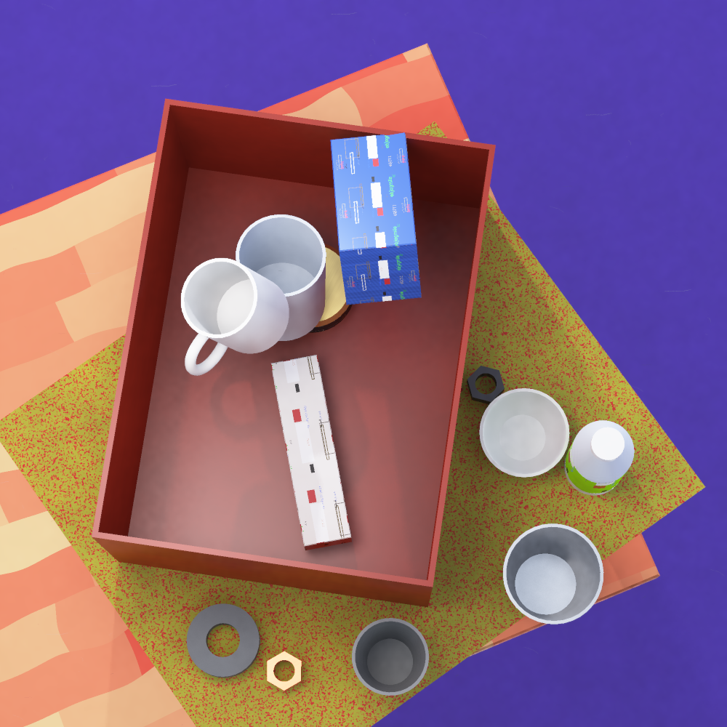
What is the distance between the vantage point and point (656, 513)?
7.589 feet

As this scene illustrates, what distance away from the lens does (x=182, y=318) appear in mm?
2348

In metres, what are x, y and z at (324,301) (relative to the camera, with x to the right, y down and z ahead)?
(-0.037, -0.059, 2.289)

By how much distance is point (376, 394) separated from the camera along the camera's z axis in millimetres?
2333

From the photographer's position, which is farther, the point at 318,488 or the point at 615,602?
the point at 615,602

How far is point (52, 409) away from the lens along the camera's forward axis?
91.96 inches

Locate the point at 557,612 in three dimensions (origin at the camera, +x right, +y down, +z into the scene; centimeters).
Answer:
(18.5, 23.7, 228.9)

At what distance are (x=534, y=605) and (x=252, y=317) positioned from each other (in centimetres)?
42.4

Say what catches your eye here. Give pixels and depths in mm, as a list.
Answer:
- nut [275,661]: 2273 mm

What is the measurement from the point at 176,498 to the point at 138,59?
1.164 m

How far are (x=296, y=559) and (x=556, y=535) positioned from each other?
25.5 cm

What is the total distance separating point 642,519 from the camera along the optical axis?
7.586 feet

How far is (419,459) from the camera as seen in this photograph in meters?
2.321

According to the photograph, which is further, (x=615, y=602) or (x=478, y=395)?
(x=615, y=602)

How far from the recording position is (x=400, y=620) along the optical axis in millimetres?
2213

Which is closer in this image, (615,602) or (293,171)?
(293,171)

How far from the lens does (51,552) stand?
7.582ft

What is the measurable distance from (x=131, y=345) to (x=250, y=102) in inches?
48.69
